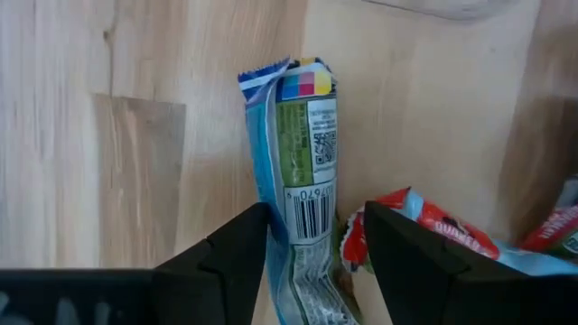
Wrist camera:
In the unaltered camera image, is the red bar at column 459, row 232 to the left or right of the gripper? right
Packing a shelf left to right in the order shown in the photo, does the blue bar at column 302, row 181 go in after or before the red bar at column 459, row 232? before
